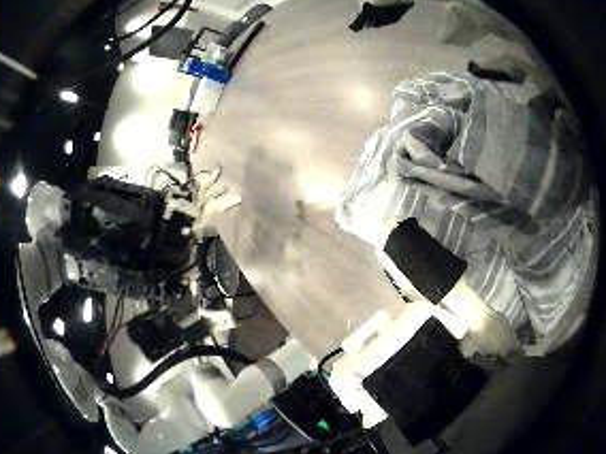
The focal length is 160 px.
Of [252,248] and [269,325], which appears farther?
[269,325]

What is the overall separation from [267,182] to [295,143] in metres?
0.104

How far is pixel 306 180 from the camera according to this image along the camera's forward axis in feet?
0.893

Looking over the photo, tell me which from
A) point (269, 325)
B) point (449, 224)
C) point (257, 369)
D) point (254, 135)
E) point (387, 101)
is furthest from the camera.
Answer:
point (269, 325)

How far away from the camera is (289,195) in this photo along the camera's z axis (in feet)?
0.986

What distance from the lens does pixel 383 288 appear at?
0.192 metres

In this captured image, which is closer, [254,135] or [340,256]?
[340,256]

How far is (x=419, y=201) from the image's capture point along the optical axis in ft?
0.497

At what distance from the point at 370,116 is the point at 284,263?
0.960ft

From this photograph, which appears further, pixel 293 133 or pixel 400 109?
pixel 293 133

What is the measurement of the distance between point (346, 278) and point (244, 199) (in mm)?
327

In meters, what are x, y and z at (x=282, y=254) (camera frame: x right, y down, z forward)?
(-0.041, 0.056, 0.320)

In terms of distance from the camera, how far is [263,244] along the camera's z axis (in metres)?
0.362

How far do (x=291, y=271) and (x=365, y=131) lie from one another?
270mm

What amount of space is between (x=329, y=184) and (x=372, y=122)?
110 millimetres

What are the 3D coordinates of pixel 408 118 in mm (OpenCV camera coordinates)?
(125, -131, 147)

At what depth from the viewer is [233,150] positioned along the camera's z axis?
46.1 centimetres

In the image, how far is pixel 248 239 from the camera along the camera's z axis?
406mm

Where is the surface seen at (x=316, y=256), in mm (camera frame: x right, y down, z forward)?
(23, 49, 263)

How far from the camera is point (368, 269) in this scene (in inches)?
8.12

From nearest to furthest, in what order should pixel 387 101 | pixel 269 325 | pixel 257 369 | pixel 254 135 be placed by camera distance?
1. pixel 387 101
2. pixel 257 369
3. pixel 254 135
4. pixel 269 325

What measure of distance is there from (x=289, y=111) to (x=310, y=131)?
89 mm

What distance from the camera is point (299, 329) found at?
298 millimetres
